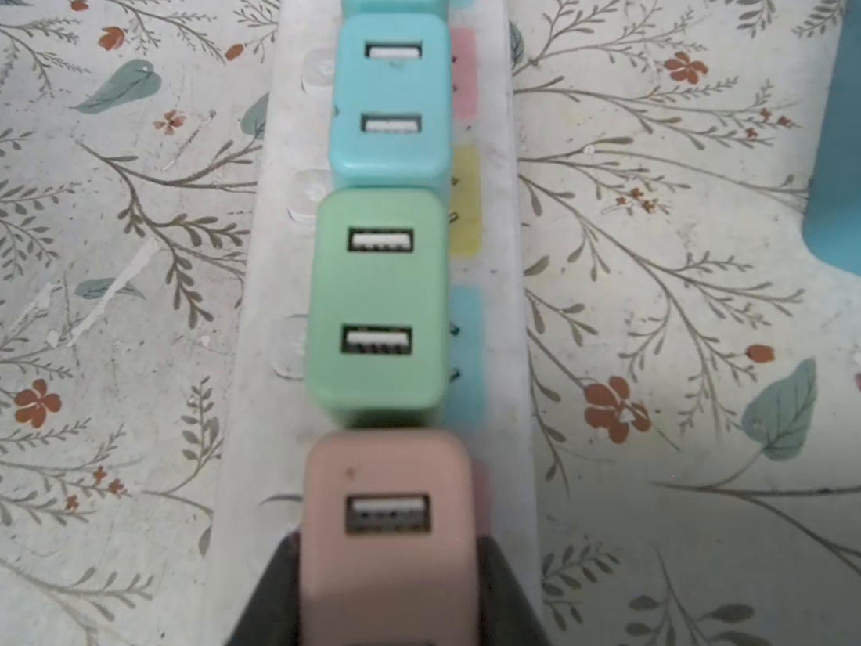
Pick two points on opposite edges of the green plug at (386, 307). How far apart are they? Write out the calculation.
True size ≈ 2.3 cm
Edge pixels: (309, 307), (447, 307)
Size in the image = 447 - 309 = 138 px
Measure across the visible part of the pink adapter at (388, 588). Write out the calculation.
True size ≈ 2.5 cm
Edge pixels: (299, 588), (478, 588)
Size in the image = 478 - 299 = 179 px
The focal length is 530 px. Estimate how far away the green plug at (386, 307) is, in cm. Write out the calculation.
Distance from the camera = focal length · true size / size in the image = 530 · 2.3 / 138 = 8.8 cm
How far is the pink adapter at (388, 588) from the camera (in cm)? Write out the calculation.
Distance from the camera = focal length · true size / size in the image = 530 · 2.5 / 179 = 7.4 cm
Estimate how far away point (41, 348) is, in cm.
17.3
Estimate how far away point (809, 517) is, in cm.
14.8
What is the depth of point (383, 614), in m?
0.072
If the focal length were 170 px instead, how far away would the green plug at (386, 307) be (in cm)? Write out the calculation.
Distance from the camera = focal length · true size / size in the image = 170 · 2.3 / 138 = 2.8 cm
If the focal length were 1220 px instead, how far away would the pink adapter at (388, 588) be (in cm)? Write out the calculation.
Distance from the camera = focal length · true size / size in the image = 1220 · 2.5 / 179 = 17.0 cm
